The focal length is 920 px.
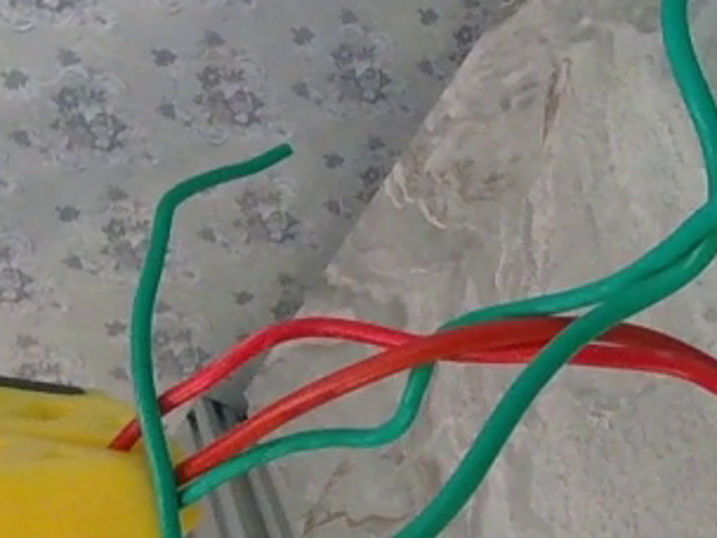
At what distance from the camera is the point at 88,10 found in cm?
55.9

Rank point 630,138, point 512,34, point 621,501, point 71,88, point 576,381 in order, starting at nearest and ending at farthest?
point 621,501, point 576,381, point 630,138, point 512,34, point 71,88

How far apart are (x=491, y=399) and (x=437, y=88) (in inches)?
11.81

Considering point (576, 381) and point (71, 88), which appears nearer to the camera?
point (576, 381)

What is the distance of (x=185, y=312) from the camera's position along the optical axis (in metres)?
0.650

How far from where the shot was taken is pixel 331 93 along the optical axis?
62.0cm

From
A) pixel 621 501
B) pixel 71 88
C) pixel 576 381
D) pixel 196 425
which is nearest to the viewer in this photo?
pixel 621 501

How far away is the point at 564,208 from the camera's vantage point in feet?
1.388

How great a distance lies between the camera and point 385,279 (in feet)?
1.739

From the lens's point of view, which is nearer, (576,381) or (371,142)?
(576,381)

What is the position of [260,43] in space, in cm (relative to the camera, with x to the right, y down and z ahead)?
(-6.0, -14.2, 59.5)

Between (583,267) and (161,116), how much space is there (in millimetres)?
312

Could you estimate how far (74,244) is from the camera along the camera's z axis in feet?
2.000

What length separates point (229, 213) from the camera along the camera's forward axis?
2.075 ft

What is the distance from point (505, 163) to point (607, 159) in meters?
0.077

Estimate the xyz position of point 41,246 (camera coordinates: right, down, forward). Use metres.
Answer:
(-0.198, -0.014, 0.604)

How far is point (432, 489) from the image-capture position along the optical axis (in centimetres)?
41.1

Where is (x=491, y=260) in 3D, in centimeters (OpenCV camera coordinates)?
(6.6, -0.4, 45.2)

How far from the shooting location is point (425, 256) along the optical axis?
0.505m

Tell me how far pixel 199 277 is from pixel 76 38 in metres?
0.172

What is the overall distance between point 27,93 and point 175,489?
1.572 ft

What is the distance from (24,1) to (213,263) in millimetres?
198
